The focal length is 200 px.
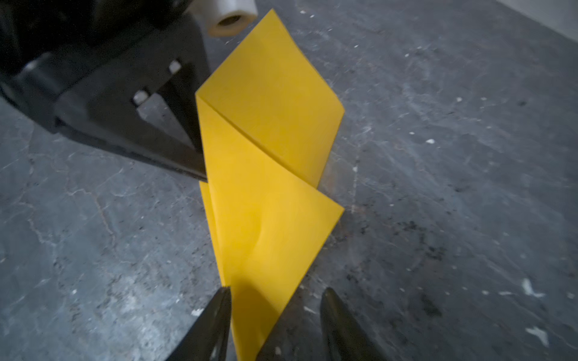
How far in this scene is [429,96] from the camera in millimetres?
203

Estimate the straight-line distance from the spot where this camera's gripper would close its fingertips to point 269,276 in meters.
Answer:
0.02

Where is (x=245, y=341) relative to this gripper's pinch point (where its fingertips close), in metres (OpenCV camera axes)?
(-0.015, 0.029, 0.012)

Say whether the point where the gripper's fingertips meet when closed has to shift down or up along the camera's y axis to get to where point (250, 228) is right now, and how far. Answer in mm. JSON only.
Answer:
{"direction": "up", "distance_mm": 26}

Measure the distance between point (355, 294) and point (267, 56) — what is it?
5.80 inches

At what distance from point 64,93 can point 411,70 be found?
0.28m

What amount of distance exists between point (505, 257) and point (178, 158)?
218 millimetres

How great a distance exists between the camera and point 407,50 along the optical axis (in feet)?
0.77

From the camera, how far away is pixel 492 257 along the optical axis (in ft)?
0.45

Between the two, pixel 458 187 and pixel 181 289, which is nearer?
pixel 181 289

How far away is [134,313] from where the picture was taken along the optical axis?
11.6cm

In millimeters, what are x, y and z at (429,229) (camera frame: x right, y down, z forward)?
(110, 32, 145)

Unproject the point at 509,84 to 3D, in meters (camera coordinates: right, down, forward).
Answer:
(0.249, -0.097, 0.216)

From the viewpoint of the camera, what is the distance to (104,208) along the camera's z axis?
5.58 inches

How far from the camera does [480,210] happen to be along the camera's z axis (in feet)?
0.50

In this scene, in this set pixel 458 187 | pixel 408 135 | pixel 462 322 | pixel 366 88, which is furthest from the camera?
pixel 366 88

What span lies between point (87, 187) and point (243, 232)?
5.03 inches

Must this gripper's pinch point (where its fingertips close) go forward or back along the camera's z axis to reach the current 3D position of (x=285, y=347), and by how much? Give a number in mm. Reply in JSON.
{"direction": "forward", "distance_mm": 18}

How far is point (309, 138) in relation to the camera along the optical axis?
0.14 m

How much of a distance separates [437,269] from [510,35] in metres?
0.32

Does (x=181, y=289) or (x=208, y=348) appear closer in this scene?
(x=208, y=348)

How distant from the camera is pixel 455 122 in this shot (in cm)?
19.0

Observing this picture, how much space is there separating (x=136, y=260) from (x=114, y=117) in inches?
3.61

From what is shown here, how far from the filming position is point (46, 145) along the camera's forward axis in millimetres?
162

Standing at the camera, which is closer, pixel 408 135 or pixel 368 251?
pixel 368 251

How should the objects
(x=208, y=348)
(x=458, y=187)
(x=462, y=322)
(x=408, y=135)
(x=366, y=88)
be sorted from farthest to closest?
(x=366, y=88) > (x=408, y=135) > (x=458, y=187) > (x=462, y=322) > (x=208, y=348)

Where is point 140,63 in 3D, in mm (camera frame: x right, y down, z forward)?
(-53, -43, 79)
